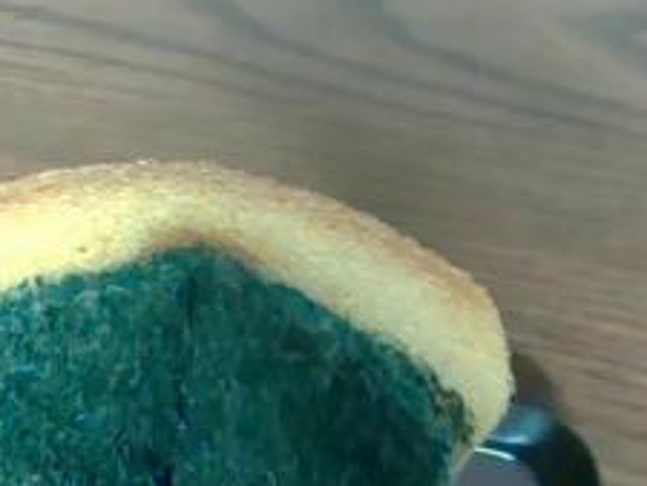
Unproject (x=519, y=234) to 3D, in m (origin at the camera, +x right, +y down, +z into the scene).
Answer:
(0.077, -0.003, 0.399)

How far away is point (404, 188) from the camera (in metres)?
0.404

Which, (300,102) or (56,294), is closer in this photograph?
(56,294)

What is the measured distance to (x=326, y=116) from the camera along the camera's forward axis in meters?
0.417

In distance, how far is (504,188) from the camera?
1.334ft

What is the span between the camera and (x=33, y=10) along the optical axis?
43.4cm

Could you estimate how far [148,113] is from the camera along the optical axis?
414 millimetres

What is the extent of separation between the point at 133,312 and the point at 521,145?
360 mm

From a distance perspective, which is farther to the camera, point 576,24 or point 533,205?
point 576,24

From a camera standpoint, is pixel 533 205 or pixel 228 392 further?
pixel 533 205

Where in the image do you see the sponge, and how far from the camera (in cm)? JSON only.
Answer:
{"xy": [176, 412], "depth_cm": 7.3}

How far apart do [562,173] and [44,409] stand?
0.363 m

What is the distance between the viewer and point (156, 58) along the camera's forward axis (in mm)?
426

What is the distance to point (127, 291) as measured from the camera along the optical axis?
7.2 cm

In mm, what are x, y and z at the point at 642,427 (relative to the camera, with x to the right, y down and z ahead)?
(115, 68, 368)

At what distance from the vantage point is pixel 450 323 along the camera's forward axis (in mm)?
81

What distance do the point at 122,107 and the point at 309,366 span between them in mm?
358

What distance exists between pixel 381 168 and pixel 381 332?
1.093ft
